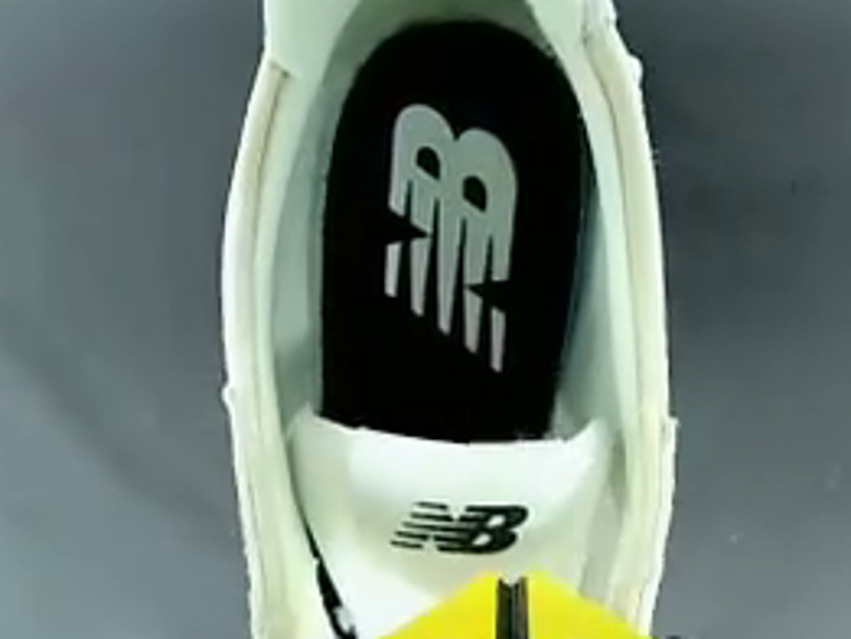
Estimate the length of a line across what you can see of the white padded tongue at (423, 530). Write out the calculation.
Actual size ≈ 5.0 cm
Edges: (306, 525), (587, 537)
Apparent size = sqrt((587 - 306)^2 + (537 - 525)^2) = 281 px
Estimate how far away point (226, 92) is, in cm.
19.0
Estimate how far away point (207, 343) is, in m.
0.202
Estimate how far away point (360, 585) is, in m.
0.118
